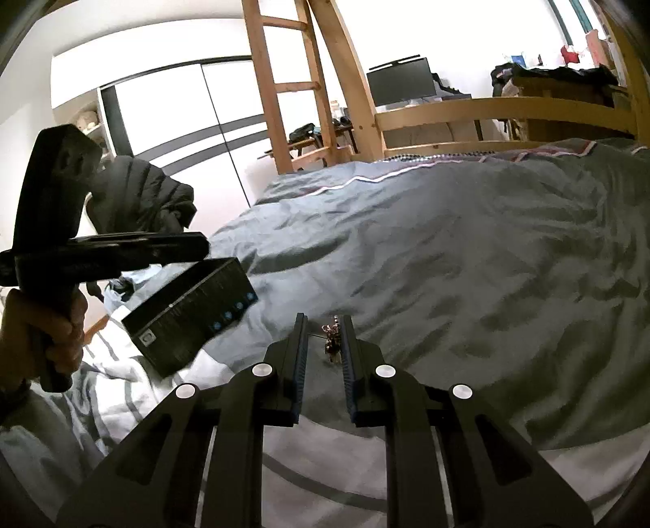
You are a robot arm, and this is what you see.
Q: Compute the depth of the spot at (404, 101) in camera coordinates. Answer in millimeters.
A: The spot at (404, 101) sits about 1556mm away.
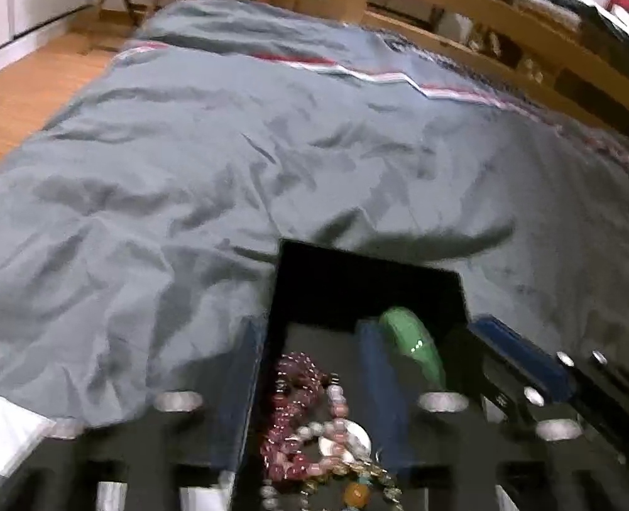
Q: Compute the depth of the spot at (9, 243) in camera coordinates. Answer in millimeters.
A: The spot at (9, 243) sits about 208mm away.
